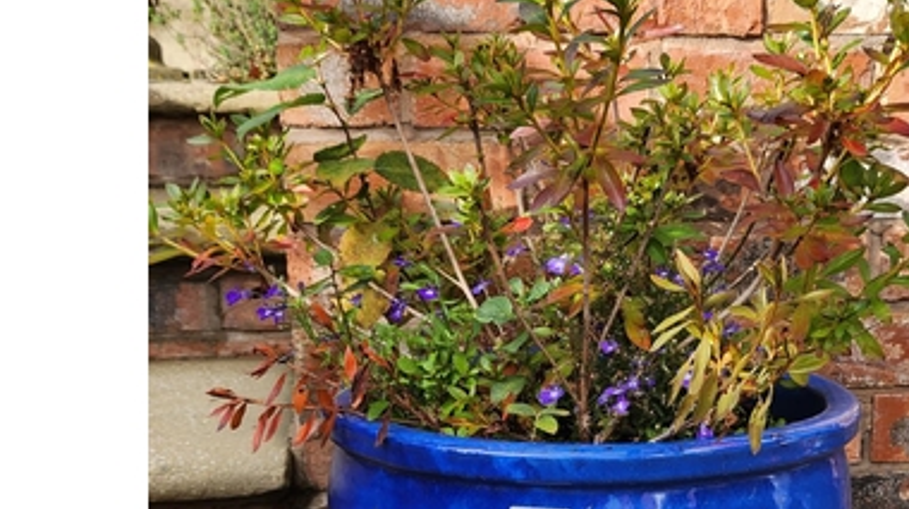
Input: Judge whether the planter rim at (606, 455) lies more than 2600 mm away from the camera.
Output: nope
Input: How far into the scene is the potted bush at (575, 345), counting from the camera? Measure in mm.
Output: It's roughly 1480 mm from the lens.
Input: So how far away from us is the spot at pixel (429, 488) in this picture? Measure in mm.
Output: Somewhere near 1405 mm.
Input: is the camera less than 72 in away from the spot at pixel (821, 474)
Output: yep
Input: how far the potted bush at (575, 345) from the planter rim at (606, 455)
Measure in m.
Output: Straight line: 0.159 m.
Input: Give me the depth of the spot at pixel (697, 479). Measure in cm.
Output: It's about 136.9 cm away.
